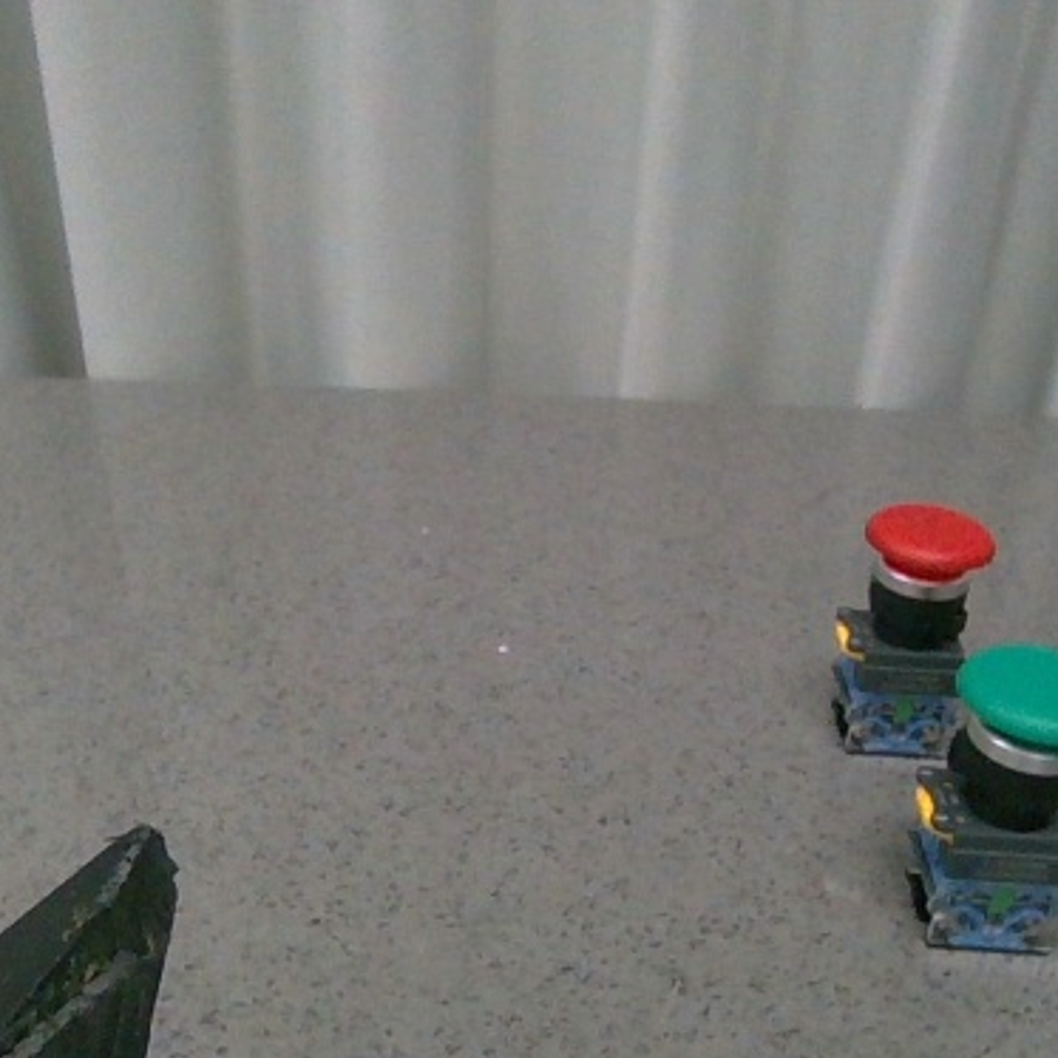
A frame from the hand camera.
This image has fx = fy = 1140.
Input: Measure the width of the red cap @ [926, 540] from the image. Measure in centimetres.
Output: 3.7 cm
Input: Is it the red cap @ [926, 540] or the green-capped button @ [1039, 696] that's closer to the camera?
Output: The green-capped button
Input: What is the Euclidean distance between the green-capped button @ [1039, 696] and the red cap @ [926, 540] (centimetres)?
Output: 8.7 cm
